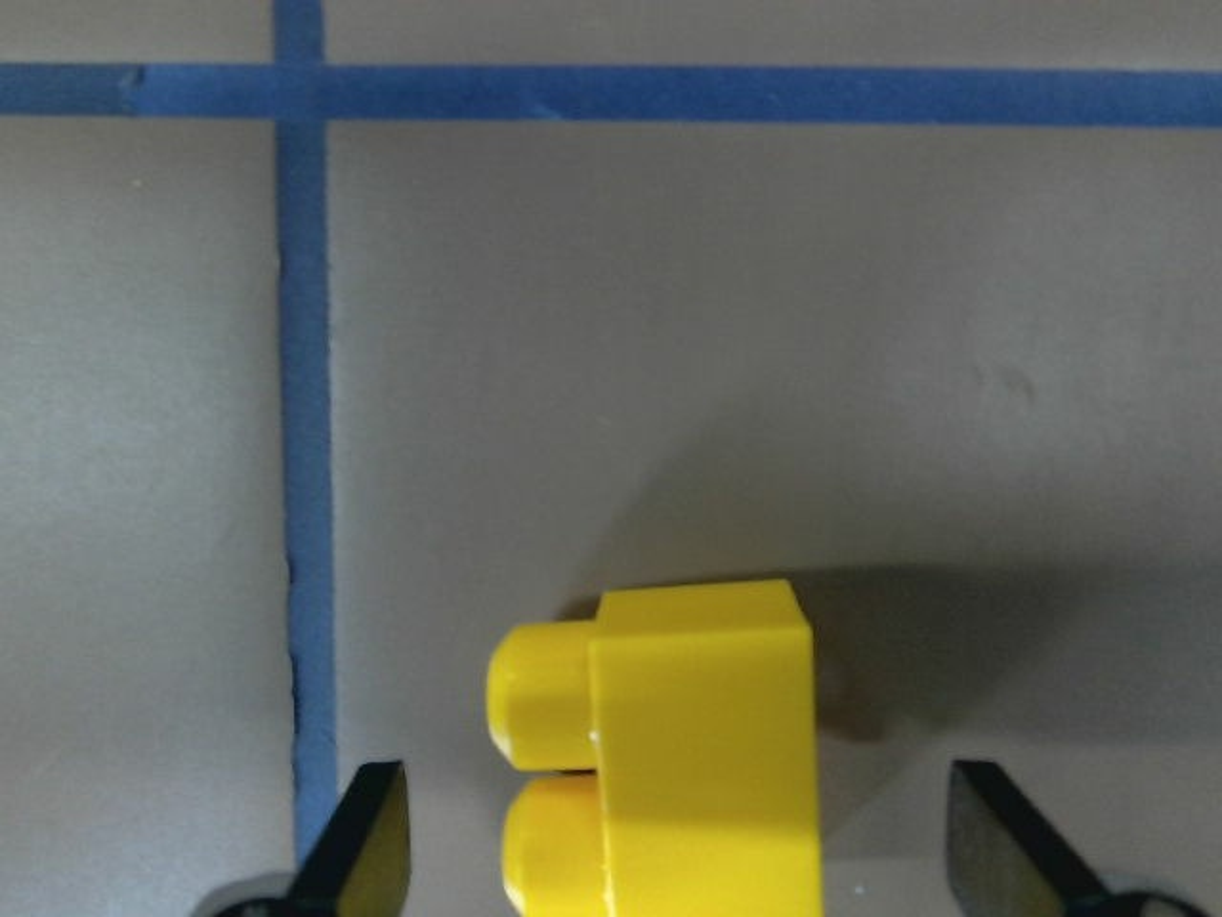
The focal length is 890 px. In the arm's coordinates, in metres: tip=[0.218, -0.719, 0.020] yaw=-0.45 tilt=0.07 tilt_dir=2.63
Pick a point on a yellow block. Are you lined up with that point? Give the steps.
Yellow block: at (659, 755)
Where the gripper would land: (684, 779)
Gap right in the picture: about -0.004 m
Gap up in the picture: about 0.009 m
Picture right, in the arm's axes = (cos(yaw), sin(yaw)) = (cos(-0.45), sin(-0.45)) = (0.900, -0.435)
Picture up, in the arm's axes = (-sin(yaw), cos(yaw)) = (0.435, 0.900)
Move = gap right * picture right + gap up * picture up = -0.004 * (0.900, -0.435) + 0.009 * (0.435, 0.900) = (0.000, 0.010) m
Target = tip + move = (0.218, -0.719) + (0.000, 0.010) = (0.218, -0.709) m
Distance to move = sqrt(0.000^2 + 0.010^2) = 0.010 m
Lined up (within 0.02 m)? 0.010 < 0.02, so yes
